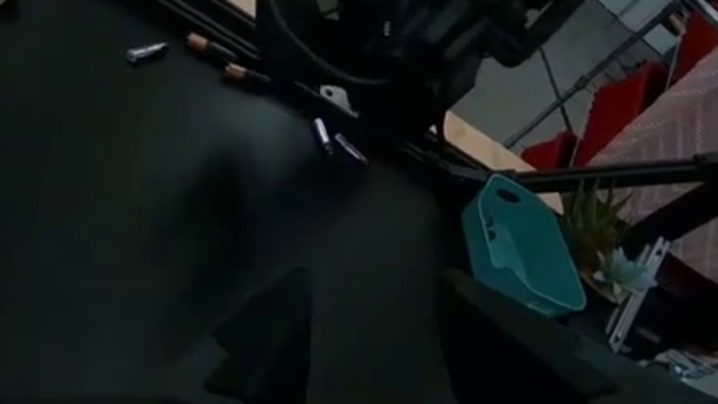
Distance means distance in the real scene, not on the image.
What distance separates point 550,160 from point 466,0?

about 68.4 in

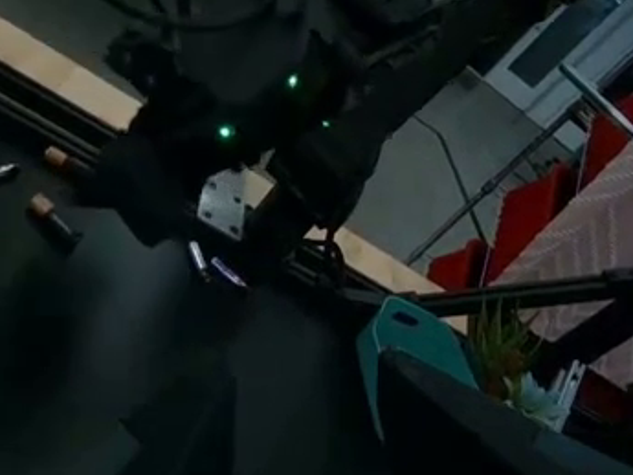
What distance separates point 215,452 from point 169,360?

about 15.4 in

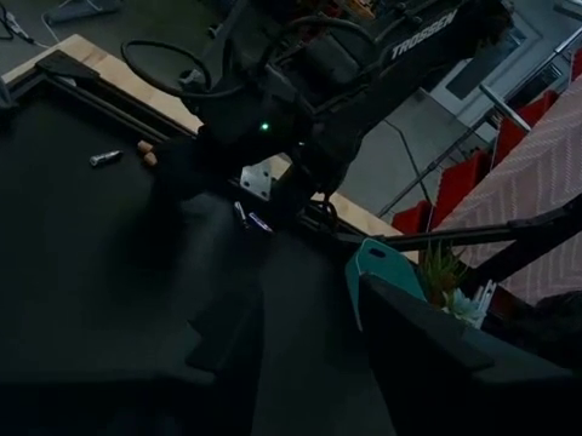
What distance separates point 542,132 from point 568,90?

about 6.0 in

